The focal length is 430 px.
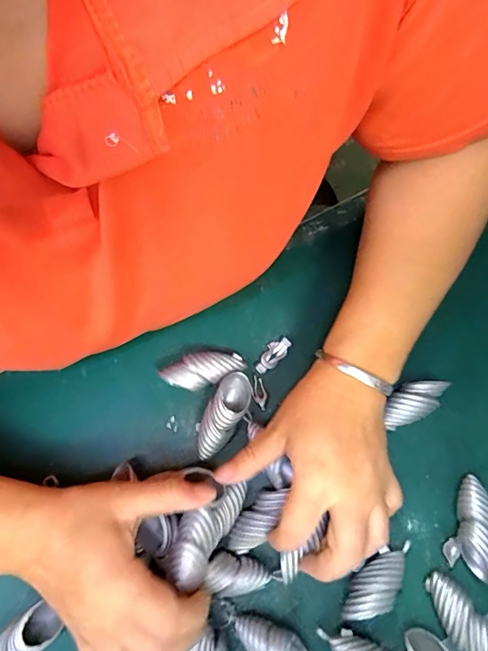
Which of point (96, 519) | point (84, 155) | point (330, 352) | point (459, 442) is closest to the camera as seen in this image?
point (84, 155)

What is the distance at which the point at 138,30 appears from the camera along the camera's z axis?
13.4 centimetres

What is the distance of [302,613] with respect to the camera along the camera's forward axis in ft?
1.001

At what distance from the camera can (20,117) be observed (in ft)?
0.514

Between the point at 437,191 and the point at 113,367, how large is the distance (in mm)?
268

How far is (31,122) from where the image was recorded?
6.28 inches

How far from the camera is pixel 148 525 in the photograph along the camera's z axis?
0.972ft

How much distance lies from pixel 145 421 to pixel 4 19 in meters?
0.268

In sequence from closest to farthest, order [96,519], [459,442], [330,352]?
1. [96,519]
2. [330,352]
3. [459,442]

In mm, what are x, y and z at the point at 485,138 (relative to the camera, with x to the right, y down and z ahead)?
(145, -112, 258)

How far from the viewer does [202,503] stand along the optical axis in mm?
278

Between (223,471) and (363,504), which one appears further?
(223,471)

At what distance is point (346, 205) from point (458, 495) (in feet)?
0.803

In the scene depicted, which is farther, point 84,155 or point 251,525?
point 251,525

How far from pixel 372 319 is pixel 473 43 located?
0.151 m

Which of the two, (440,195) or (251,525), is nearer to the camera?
(440,195)

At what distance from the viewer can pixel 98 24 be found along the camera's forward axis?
0.429 ft

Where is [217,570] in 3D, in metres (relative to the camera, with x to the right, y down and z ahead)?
(-0.018, 0.168, 0.296)

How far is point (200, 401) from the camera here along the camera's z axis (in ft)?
1.115

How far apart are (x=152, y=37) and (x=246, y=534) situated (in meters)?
0.292

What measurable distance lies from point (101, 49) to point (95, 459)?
0.283m

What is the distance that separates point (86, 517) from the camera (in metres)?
0.259

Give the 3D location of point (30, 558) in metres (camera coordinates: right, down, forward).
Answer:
(-0.126, 0.138, 0.255)
